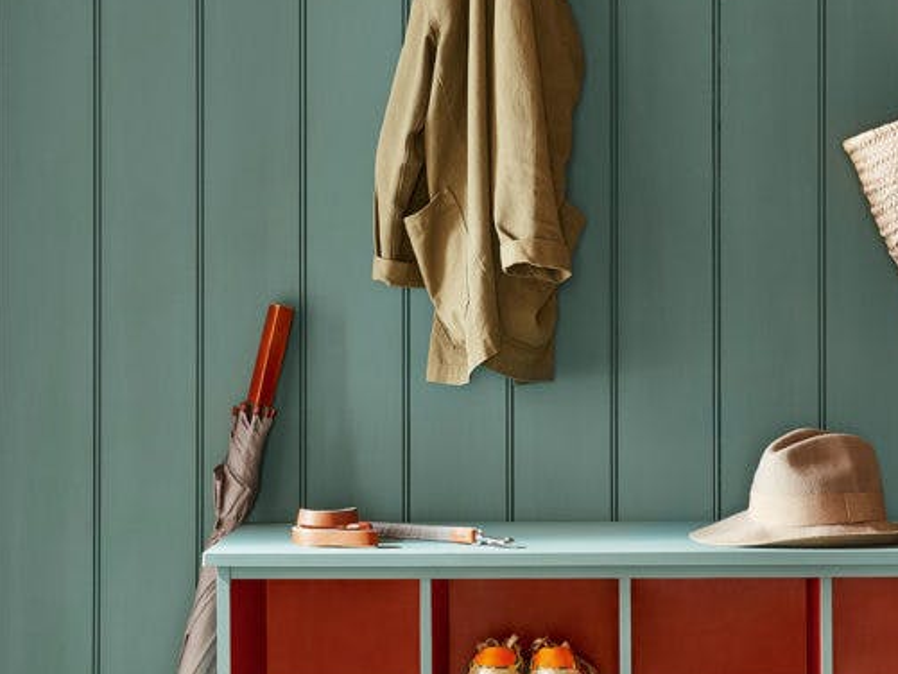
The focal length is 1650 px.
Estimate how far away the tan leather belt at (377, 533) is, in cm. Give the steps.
Opposite edges: (291, 536), (513, 539)
True size ≈ 34.6 cm
Apparent size = √((513 − 291)² + (539 − 536)²) = 222 px
Distance = focal length × true size / apparent size = 1650 × 34.6 / 222 = 257.2 cm
